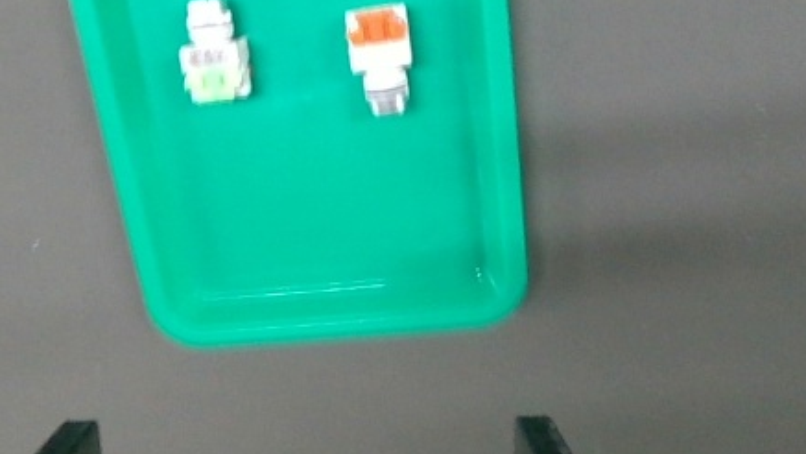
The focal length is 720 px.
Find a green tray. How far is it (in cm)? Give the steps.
Pixel: (290, 216)
Opposite edges: (99, 112), (510, 44)
Apparent size = √((510 − 99)² + (112 − 44)²) = 417 px
True size ≈ 26.3 cm
Distance = focal length × true size ÷ apparent size = 720 × 26.3 ÷ 417 = 45.4 cm
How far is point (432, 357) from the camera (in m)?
0.529
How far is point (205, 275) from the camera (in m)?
0.521
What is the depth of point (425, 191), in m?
0.488
